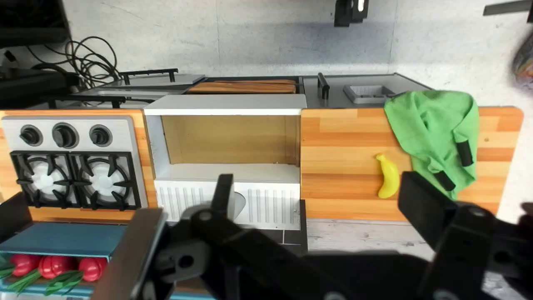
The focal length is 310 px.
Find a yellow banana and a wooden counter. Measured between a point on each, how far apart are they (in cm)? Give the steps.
Yellow banana: pixel (389, 177), depth ≈ 58.7 cm
Wooden counter: pixel (341, 146), depth ≈ 58.8 cm
Offset in the image plane ≈ 10.9 cm
Depth offset = 58.8 - 58.7 = 0.1 cm
Total distance = √(offset in the image plane² + depth offset²) = √(10.9² + 0.1²) = 10.9 cm
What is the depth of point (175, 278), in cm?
11.2
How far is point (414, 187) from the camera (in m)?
0.146
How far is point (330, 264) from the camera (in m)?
0.089
